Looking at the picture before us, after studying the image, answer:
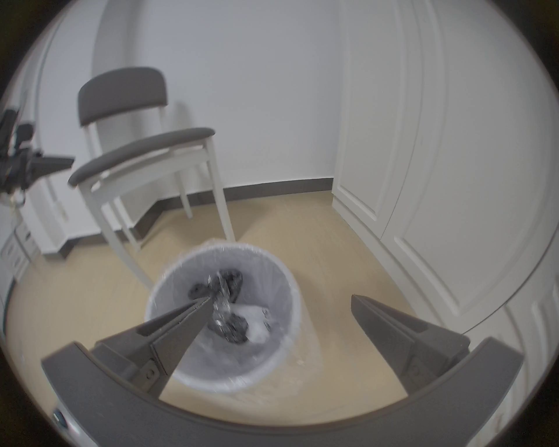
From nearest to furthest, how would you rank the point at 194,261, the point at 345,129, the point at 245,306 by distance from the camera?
the point at 194,261, the point at 245,306, the point at 345,129

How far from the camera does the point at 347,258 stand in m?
0.542

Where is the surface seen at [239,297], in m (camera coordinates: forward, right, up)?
(0.291, -0.085, -0.153)

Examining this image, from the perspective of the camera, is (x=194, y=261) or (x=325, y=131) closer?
(x=194, y=261)

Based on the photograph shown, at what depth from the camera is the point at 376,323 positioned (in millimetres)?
62

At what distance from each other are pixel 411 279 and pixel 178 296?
1.965ft

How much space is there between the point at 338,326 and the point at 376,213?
39.4 centimetres

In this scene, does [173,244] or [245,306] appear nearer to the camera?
[245,306]

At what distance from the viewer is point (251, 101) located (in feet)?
2.016

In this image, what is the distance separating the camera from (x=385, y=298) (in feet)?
1.308

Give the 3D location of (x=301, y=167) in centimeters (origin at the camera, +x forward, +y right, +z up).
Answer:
(87.9, 12.9, 34.9)

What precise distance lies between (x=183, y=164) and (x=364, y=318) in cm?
45.0

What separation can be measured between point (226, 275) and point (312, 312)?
0.274m

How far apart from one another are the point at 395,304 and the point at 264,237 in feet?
1.814

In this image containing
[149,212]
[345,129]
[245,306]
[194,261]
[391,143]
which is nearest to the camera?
[194,261]

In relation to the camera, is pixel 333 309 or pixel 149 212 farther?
pixel 149 212

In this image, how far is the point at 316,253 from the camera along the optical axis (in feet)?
1.873

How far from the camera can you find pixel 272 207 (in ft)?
2.774

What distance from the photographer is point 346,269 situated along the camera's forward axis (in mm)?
502

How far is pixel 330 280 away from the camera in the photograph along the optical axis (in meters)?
0.469

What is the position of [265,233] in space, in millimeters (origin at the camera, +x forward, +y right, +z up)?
(666, -63, -41)

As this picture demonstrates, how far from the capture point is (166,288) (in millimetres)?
203

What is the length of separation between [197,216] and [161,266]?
1.189 feet
